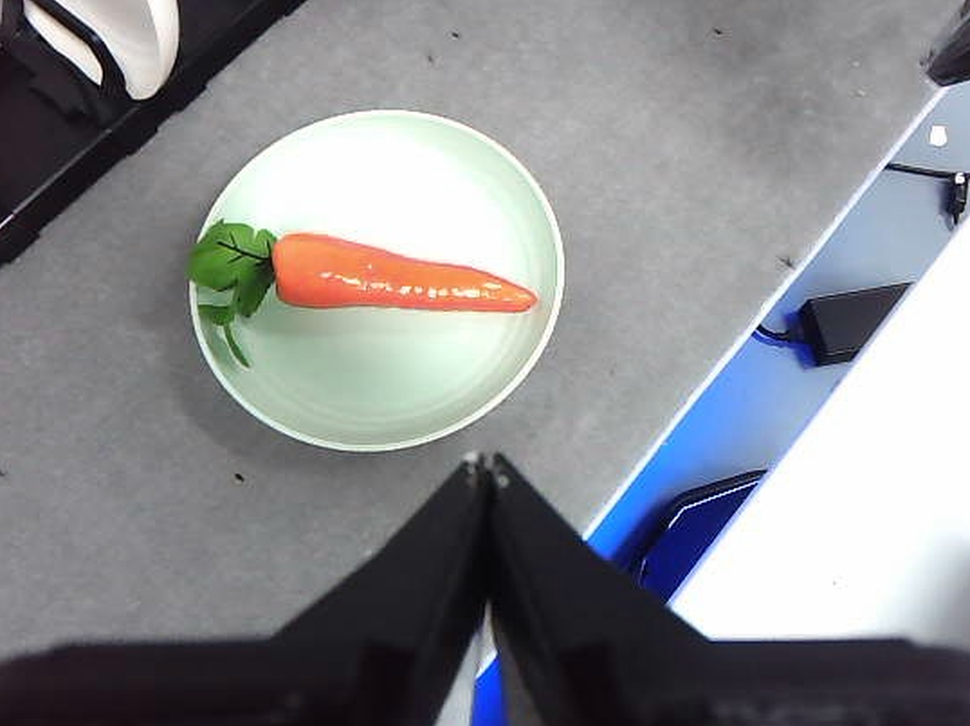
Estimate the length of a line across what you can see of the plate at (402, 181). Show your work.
Real size ~ 19.8 cm
Edges: (376, 112), (376, 449)
Size in pixels = 449 - 112 = 337 px
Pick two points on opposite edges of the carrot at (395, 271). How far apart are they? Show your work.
Real size ~ 11.7 cm
Edges: (274, 269), (492, 274)
Size in pixels = sqrt((492 - 274)**2 + (274 - 269)**2) = 218 px
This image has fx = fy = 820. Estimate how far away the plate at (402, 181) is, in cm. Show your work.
Distance from the camera = focal length * real size / size in pixels = 820 * 19.8 / 337 = 48.2 cm
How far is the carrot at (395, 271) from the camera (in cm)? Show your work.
Distance from the camera = focal length * real size / size in pixels = 820 * 11.7 / 218 = 44.0 cm
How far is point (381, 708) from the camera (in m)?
0.062
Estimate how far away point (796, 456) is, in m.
0.394
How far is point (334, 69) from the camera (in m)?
0.526
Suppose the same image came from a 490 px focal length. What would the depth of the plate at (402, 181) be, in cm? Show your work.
Distance from the camera = focal length * real size / size in pixels = 490 * 19.8 / 337 = 28.8 cm
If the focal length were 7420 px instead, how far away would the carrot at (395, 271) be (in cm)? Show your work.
Distance from the camera = focal length * real size / size in pixels = 7420 * 11.7 / 218 = 398.2 cm
